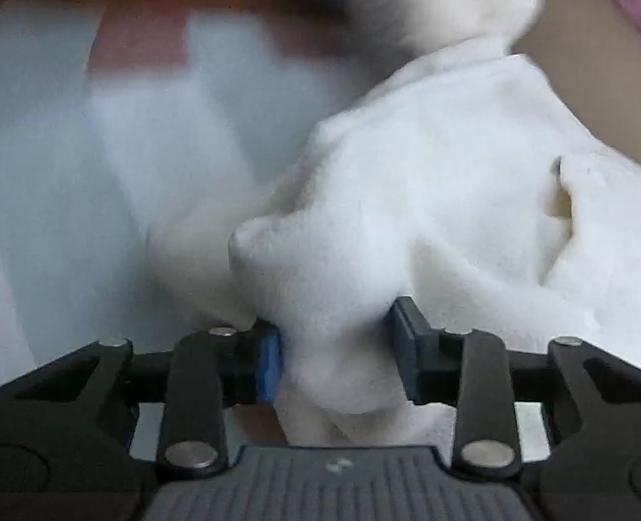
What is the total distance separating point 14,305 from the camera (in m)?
0.164

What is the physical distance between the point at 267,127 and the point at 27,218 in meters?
0.143

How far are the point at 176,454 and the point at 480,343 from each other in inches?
2.55

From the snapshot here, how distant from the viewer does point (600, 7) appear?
371 mm

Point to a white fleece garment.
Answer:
(438, 192)

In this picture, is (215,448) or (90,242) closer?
(215,448)

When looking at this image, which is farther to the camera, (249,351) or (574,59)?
(574,59)

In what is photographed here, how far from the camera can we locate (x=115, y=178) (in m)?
0.208

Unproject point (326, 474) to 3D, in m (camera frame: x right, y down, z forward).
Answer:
(0.001, 0.029, 0.063)

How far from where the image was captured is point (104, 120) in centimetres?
21.4

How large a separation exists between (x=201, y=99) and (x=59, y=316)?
0.139 metres

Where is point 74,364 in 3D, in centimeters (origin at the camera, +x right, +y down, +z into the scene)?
(-4.9, 2.1, 9.1)

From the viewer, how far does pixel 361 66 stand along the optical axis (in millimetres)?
343

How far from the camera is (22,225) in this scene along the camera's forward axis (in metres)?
0.177

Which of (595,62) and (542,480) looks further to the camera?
(595,62)

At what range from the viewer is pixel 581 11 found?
1.271 ft

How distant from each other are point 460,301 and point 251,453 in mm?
100

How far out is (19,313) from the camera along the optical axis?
0.164 meters
